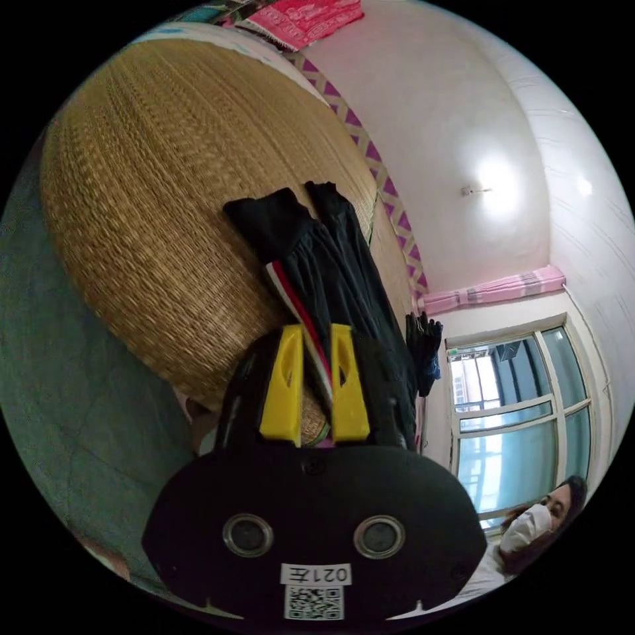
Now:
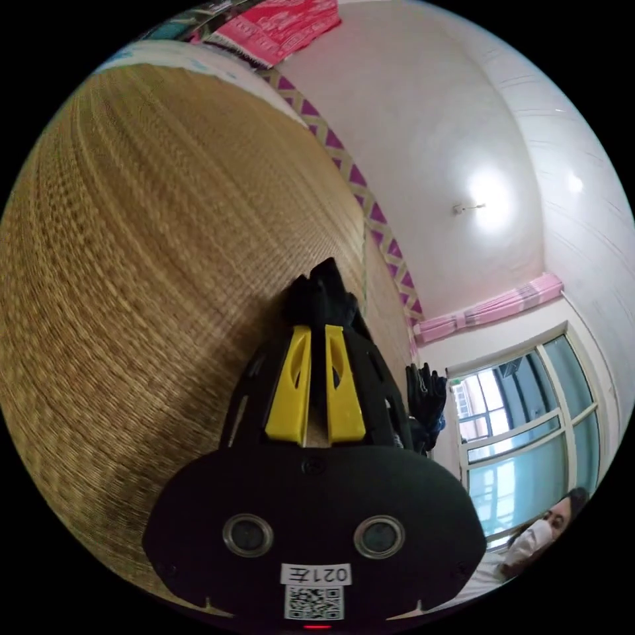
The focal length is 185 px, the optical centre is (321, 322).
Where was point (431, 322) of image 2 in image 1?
[435, 295]
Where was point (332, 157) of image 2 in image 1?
[350, 133]
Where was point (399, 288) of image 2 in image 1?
[407, 259]
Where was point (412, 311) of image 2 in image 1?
[417, 284]
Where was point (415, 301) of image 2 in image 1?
[421, 274]
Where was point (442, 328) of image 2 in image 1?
[445, 302]
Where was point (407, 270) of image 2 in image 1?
[414, 243]
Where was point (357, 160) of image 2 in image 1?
[373, 137]
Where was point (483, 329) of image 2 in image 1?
[484, 308]
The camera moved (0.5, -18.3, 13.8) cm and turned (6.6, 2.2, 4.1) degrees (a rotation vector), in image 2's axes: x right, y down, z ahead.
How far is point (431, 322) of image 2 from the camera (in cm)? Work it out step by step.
Same point in image 1: (435, 295)
Lens distortion: too large to triangulate
Depth by eye: about 198.2 cm
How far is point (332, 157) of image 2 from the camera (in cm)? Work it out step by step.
Same point in image 1: (350, 133)
Lens distortion: too large to triangulate
Depth by eye: about 123.5 cm
